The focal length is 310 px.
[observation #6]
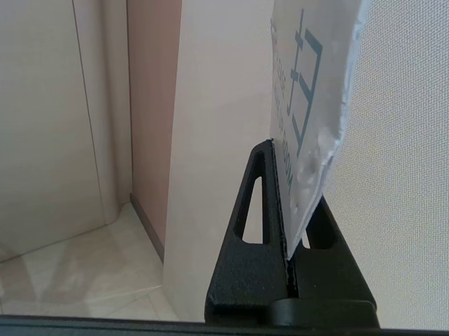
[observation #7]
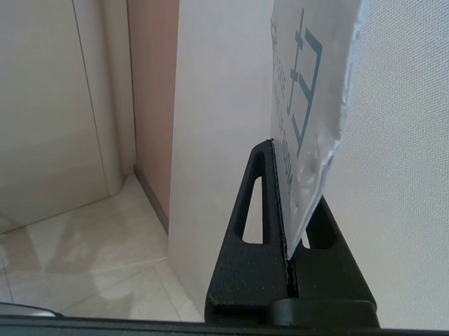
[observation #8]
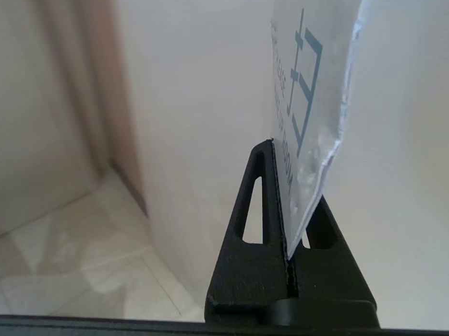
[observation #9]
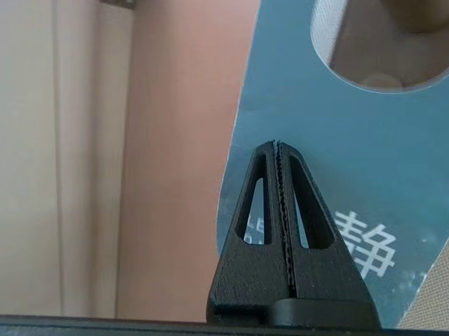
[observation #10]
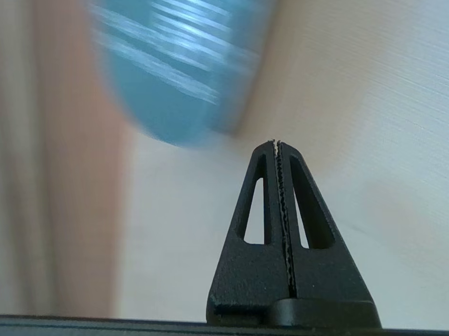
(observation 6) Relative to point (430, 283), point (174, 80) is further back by 0.358 metres.
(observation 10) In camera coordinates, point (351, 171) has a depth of 0.137 metres.
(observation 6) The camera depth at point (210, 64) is 0.341 metres.
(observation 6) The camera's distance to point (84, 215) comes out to 0.909 metres.
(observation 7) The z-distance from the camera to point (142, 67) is 0.696 metres.
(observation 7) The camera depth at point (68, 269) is 0.801 metres.
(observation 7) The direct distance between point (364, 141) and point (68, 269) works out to 0.816 metres.
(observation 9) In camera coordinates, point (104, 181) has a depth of 0.521 metres.
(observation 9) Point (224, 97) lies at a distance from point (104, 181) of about 0.300 metres.
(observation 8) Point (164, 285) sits 0.815 metres from the camera.
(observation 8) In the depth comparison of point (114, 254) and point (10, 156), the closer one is point (10, 156).
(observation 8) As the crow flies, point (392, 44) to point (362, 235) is 0.124 metres.
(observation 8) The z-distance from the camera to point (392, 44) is 0.128 metres.
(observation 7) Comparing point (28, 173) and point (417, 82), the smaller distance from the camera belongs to point (417, 82).
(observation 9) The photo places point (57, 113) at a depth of 0.398 metres.
